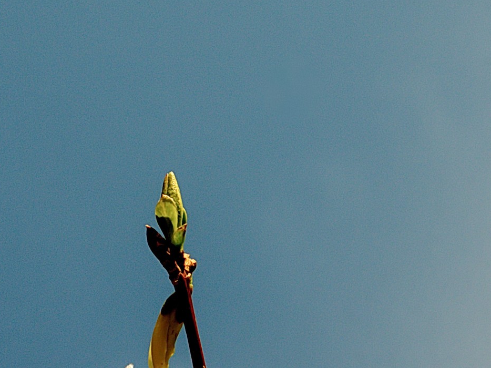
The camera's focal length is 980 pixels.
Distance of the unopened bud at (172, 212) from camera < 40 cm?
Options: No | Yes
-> Yes
